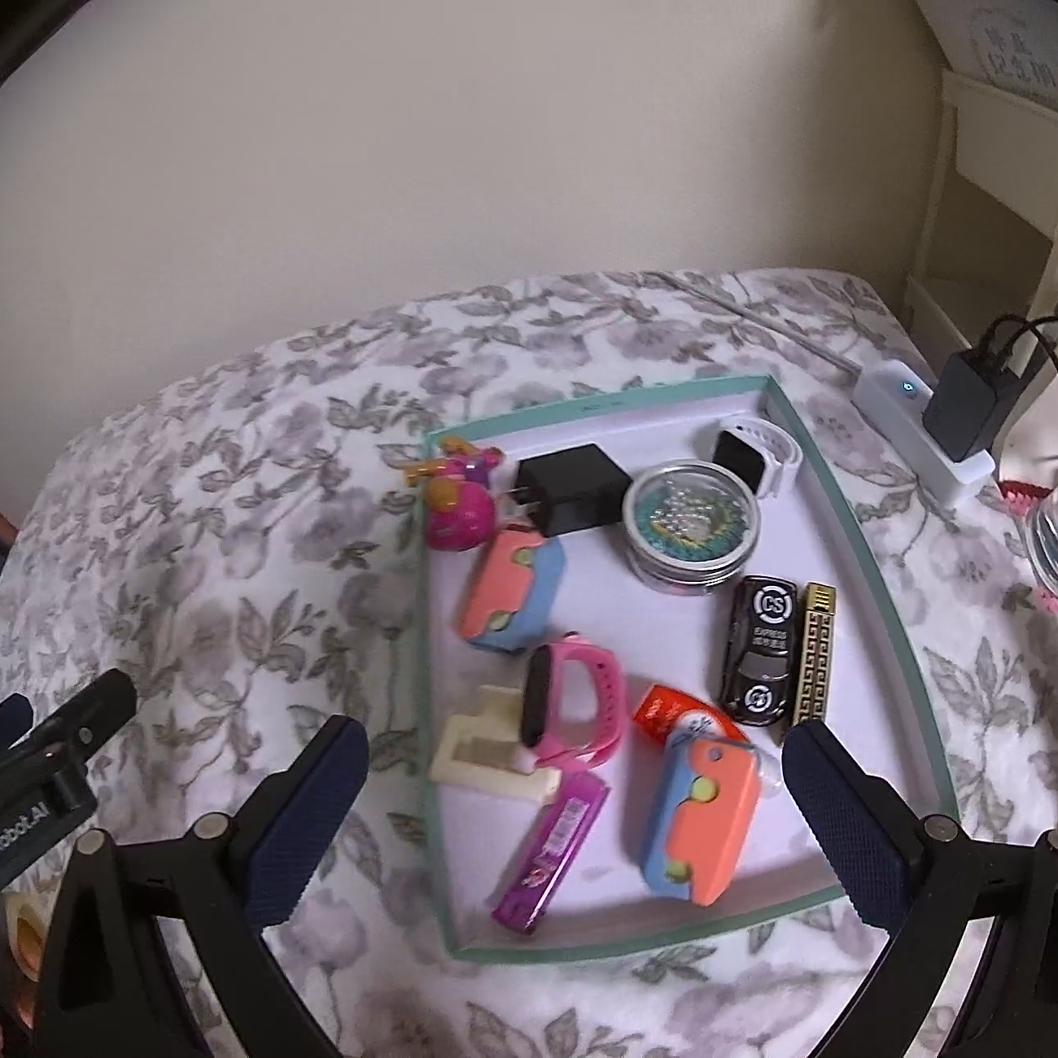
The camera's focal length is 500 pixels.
Which direction, left or right, would you tug the gold patterned lighter to get it farther from the middle of the image?
=> Right
For a person facing the camera, which one is on their left, the gold patterned lighter or the cream plastic bracket?
=> The gold patterned lighter
A crop window is centered on the cream plastic bracket. To re-center it on the red-and-white tube, which way should it slide, right or left?
=> Right
If this image were a map with north pointing down, which of the matte black plug-in charger or the gold patterned lighter would lie further north?
=> The gold patterned lighter
